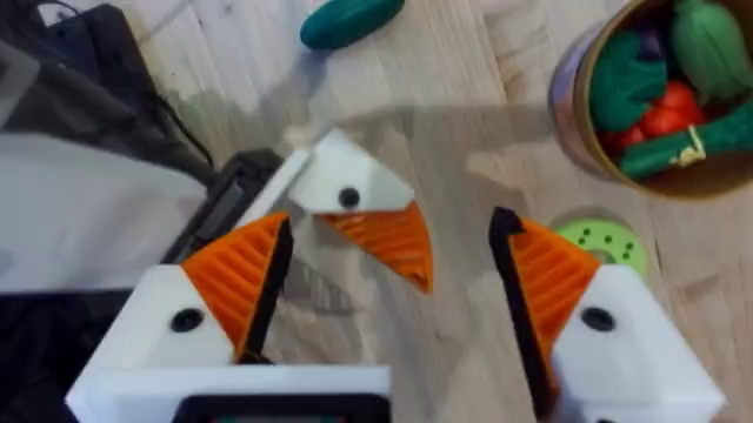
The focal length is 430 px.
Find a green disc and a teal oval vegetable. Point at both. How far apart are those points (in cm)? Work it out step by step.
Green disc: at (600, 235), depth ≈ 36.2 cm
Teal oval vegetable: at (346, 19), depth ≈ 33.1 cm
Offset in the image plane ≈ 27.1 cm
Depth offset = 36.2 − 33.1 = 3.1 cm
Total distance = √(offset in the image plane² + depth offset²) = √(27.1² + 3.1²) = 27.3 cm
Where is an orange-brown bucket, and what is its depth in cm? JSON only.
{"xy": [714, 176], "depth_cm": 29.3}
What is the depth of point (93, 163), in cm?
15.6
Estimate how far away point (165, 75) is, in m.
0.378
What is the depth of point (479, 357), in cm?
41.4
